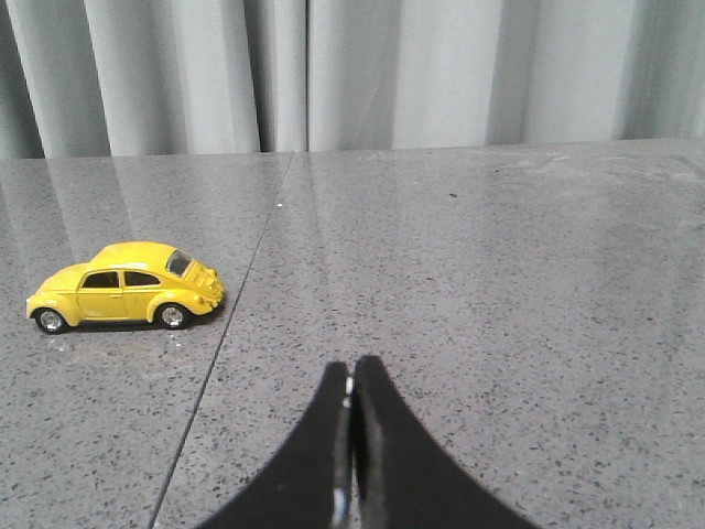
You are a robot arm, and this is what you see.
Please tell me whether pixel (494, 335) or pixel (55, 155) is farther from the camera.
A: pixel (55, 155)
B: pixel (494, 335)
A
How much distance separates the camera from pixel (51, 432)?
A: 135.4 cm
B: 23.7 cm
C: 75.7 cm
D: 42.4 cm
B
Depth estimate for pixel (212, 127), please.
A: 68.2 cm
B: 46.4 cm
A
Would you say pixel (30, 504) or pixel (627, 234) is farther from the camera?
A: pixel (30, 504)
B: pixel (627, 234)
B
